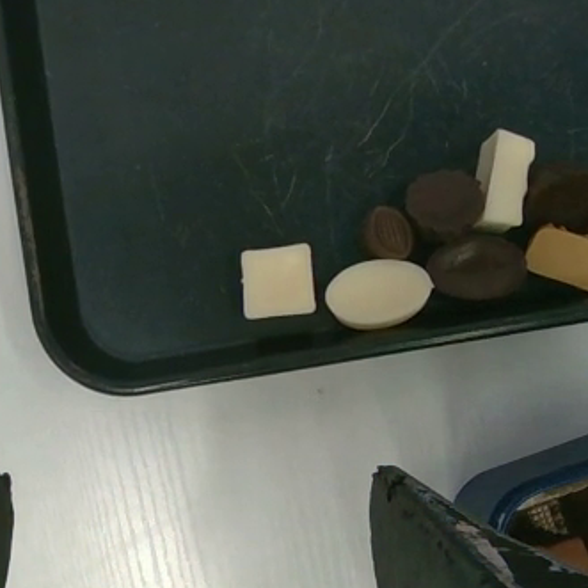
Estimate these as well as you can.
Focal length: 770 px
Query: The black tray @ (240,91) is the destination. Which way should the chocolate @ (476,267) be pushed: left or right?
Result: left
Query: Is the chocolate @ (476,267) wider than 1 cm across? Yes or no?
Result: Yes
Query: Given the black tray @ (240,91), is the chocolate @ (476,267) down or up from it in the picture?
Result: down
